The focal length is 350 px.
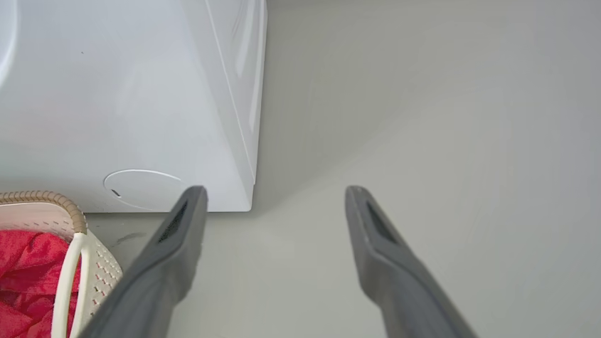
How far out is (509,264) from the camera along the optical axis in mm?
446

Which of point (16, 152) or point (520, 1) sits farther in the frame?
point (520, 1)

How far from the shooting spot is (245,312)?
42.2 centimetres

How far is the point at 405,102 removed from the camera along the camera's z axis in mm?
600

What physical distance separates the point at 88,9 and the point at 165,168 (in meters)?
0.186

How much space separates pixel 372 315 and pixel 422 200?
0.175m

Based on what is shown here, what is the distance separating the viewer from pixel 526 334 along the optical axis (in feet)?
1.316

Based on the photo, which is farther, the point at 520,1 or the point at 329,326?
the point at 520,1

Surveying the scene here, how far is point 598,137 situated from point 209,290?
0.602 metres

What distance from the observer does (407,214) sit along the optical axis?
0.488m

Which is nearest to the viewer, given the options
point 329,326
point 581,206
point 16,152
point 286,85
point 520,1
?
point 16,152

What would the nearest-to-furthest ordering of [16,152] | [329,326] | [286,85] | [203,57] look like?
[203,57], [16,152], [329,326], [286,85]

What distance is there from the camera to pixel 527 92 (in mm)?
598

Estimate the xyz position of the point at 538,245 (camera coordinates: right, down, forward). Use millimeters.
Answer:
(297, 97, 456)

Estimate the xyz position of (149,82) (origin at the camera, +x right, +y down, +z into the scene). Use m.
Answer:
(-0.119, -0.068, 0.266)

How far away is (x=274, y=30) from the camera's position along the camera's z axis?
28.69 inches

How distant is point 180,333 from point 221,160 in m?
0.226

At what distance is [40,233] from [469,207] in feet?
1.800

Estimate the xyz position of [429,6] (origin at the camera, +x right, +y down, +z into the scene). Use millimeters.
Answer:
(260, -332, 737)

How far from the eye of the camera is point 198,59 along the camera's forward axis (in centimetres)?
25.3

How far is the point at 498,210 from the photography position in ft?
1.593

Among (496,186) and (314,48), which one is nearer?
(496,186)

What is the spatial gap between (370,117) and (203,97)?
36.0cm
